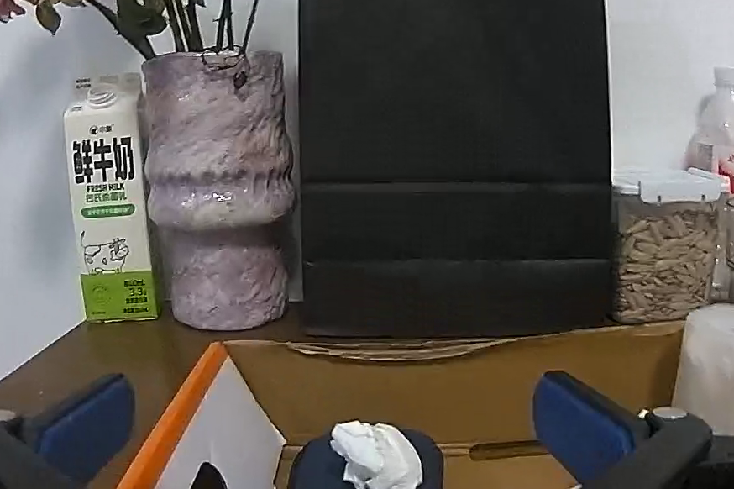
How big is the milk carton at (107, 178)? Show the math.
Physical span: about 23.6 cm
Opposite edges: (100, 77), (119, 320)
Span in the image = sqrt((119 - 100)^2 + (320 - 77)^2) = 244 px
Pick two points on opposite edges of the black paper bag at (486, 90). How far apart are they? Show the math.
Physical span: about 25.4 cm
Opposite edges: (299, 94), (608, 89)
Span in the image = sqrt((608 - 299)^2 + (94 - 89)^2) = 309 px
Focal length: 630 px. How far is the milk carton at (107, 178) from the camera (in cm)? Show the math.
Depth = focal length * physical span / span in the image = 630 * 23.6 / 244 = 60.9 cm
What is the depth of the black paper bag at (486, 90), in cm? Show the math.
Depth = focal length * physical span / span in the image = 630 * 25.4 / 309 = 51.8 cm
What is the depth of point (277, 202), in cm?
54.2
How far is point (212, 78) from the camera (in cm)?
50.3
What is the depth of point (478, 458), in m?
0.327
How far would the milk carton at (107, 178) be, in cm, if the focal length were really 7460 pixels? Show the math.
Depth = focal length * physical span / span in the image = 7460 * 23.6 / 244 = 721.5 cm
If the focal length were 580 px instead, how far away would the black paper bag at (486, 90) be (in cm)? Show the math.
Depth = focal length * physical span / span in the image = 580 * 25.4 / 309 = 47.7 cm
